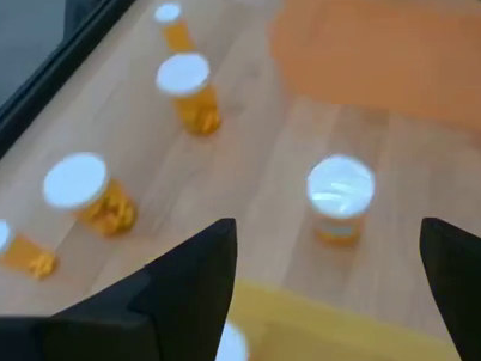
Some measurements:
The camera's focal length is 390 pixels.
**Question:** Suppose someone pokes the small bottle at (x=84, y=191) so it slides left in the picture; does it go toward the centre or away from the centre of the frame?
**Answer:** away from the centre

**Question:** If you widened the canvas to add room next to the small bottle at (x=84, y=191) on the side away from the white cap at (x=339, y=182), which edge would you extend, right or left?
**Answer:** left

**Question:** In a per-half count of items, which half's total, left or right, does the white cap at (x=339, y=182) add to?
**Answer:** right

